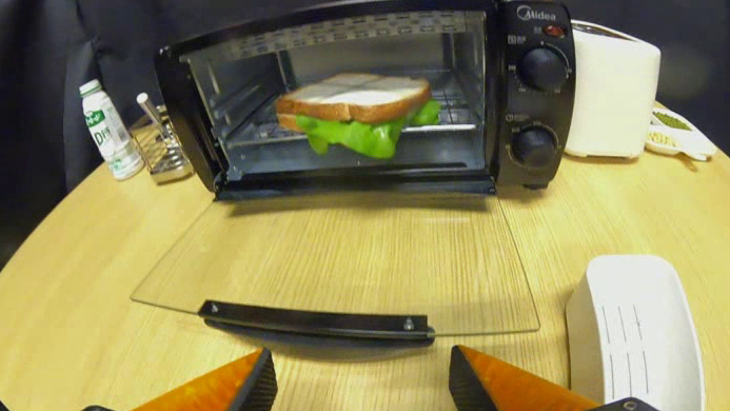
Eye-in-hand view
**Now find how far the surface at (584, 228) is from the surface at (653, 169). Measure in cm. Digits only.**
16.1

**which of the surface at (653, 169) and the surface at (584, 228) does the camera see from farther away**
surface at (653, 169)

**For this image, determine the depth of the surface at (204, 161). Measure in cm. Digits only.**
28.8

**Guess how far the surface at (165, 20) is from the lens. Measure in cm. Digits only.**
63.3

